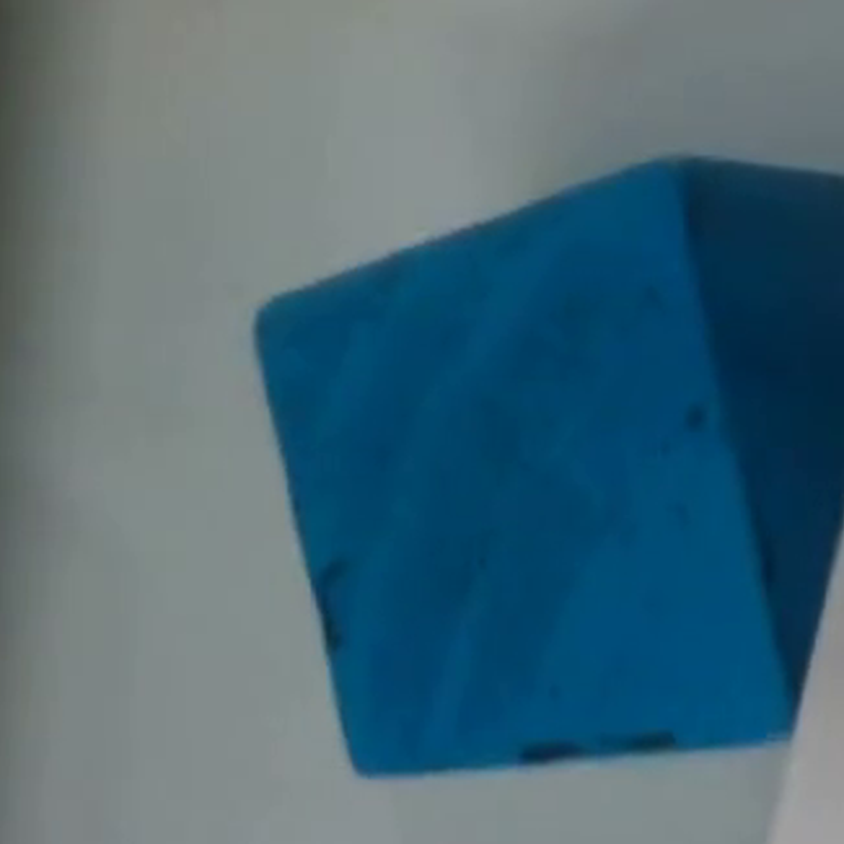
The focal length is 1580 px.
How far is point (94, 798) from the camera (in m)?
0.267
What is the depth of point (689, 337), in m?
0.133
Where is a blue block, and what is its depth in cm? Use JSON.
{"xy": [565, 480], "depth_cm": 14.2}
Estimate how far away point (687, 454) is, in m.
0.135
